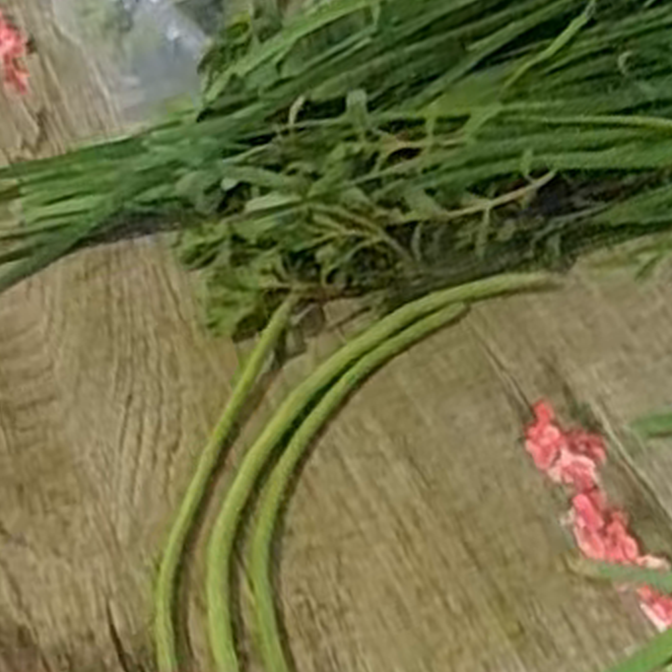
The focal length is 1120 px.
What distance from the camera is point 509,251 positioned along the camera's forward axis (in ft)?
1.34

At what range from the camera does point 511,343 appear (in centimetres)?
39.7

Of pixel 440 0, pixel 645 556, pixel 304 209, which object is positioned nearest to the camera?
pixel 645 556

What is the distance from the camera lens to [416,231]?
40.1 cm

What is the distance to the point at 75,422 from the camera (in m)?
0.40

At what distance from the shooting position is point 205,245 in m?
0.43

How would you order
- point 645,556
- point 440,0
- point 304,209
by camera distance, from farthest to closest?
point 440,0, point 304,209, point 645,556

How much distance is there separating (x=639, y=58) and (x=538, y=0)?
47 millimetres

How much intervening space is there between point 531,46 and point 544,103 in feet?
0.10

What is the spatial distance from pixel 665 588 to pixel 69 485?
0.20 meters

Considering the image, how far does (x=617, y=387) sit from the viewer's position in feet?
1.26

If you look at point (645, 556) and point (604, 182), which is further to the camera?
point (604, 182)

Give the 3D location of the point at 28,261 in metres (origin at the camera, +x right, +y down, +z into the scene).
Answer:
(-0.120, -0.030, 0.439)

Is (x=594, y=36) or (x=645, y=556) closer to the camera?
(x=645, y=556)

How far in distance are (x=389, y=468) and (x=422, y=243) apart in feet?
0.28

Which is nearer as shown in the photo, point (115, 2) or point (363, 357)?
point (363, 357)

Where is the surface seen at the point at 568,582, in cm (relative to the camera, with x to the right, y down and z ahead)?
(7.1, 7.5, 34.4)

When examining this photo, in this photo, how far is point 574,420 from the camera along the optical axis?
37.6 centimetres

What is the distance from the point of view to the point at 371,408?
0.39 m

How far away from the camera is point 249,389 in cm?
39.4

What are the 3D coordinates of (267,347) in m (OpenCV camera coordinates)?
(-0.025, 0.004, 0.401)

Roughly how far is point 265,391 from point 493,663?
121 mm

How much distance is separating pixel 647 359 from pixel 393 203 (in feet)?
0.34
